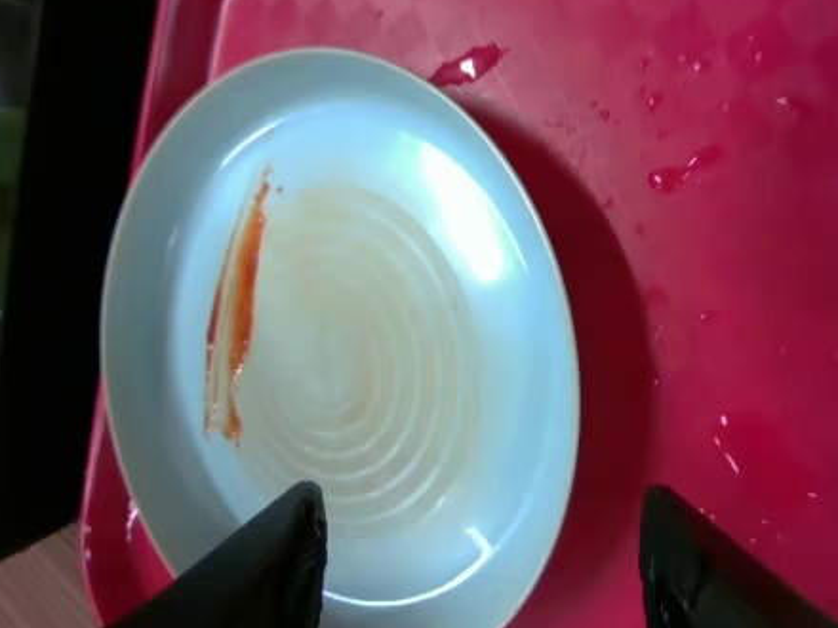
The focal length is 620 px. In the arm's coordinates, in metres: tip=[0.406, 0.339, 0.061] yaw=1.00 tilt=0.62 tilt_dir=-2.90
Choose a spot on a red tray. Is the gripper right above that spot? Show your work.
Red tray: pixel (726, 56)
Spot straight below the gripper: (608, 419)
Error right in the image ≈ 0.028 m
Error up in the image ≈ 0.087 m
Image right, in the arm's axes = (cos(yaw), sin(yaw)) = (cos(1.00), sin(1.00)) = (0.540, 0.841)
Image up, in the arm's axes = (-sin(yaw), cos(yaw)) = (-0.841, 0.540)
Move = error right * image right + error up * image up = 0.028 * (0.540, 0.841) + 0.087 * (-0.841, 0.540) = (-0.058, 0.071) m
Goal = tip + move = (0.406, 0.339) + (-0.058, 0.071) = (0.348, 0.410) m
Length of the move = sqrt((-0.058)^2 + 0.071^2) = 0.092 m
Lined up (within 0.02 m)? 0.092 >= 0.02, so no
